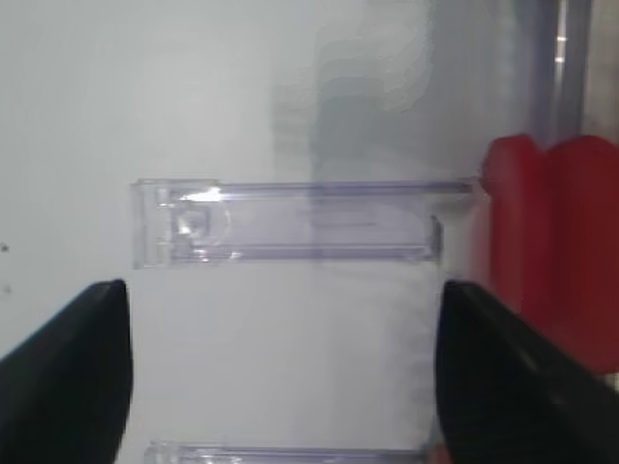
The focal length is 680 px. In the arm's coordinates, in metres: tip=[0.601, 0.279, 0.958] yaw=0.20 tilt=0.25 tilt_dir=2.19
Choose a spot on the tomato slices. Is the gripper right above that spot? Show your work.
Tomato slices: pixel (580, 249)
Going straight down, the gripper lands at: (319, 153)
Offset right in the picture ≈ 0.082 m
Offset up in the picture ≈ -0.017 m
Picture right, in the arm's axes = (cos(yaw), sin(yaw)) = (cos(0.20), sin(0.20)) = (0.980, 0.199)
Picture up, in the arm's axes = (-sin(yaw), cos(yaw)) = (-0.199, 0.980)
Move = offset right × picture right + offset up × picture up = 0.082 × (0.980, 0.199) + (-0.017) × (-0.199, 0.980) = (0.084, 0.000) m
Target = tip + move = (0.601, 0.279) + (0.084, 0.000) = (0.685, 0.279) m
Length of the move = √(0.084² + 0.000²) = 0.084 m
Lined up (within 0.02 m)? 0.084 ≥ 0.02, so no
